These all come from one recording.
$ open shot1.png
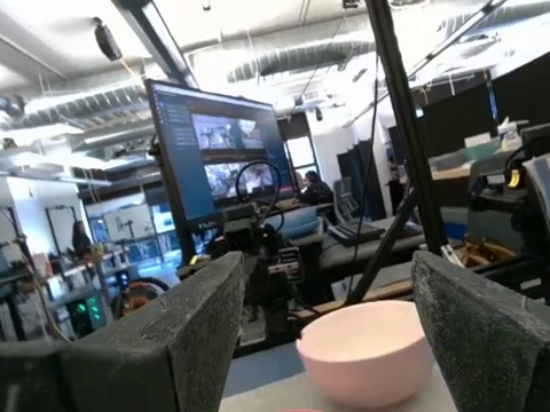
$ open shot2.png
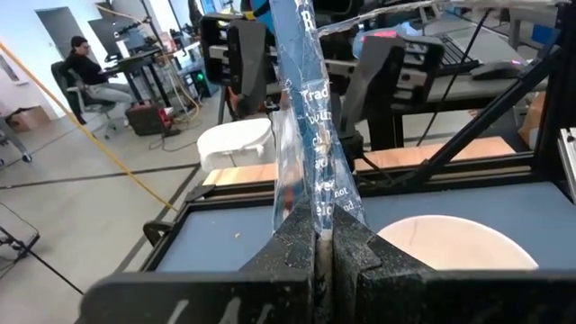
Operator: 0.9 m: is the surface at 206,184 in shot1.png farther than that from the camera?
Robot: Yep.
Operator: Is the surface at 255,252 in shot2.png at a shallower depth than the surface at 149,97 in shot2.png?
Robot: Yep.
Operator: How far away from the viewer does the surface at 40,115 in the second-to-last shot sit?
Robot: 4.21 m.
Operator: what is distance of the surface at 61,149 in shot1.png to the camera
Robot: 4.91 m.
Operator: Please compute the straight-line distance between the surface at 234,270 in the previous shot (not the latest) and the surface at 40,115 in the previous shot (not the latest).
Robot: 4.95 m.
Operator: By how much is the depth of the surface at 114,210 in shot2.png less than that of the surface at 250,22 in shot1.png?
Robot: 1.46 m.
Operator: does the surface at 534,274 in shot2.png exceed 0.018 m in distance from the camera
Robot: Yep.
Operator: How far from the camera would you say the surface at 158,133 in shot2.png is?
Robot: 3.68 m.
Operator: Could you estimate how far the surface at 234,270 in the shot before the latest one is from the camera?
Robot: 0.09 m.
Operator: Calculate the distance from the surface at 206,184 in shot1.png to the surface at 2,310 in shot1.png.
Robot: 3.56 m.
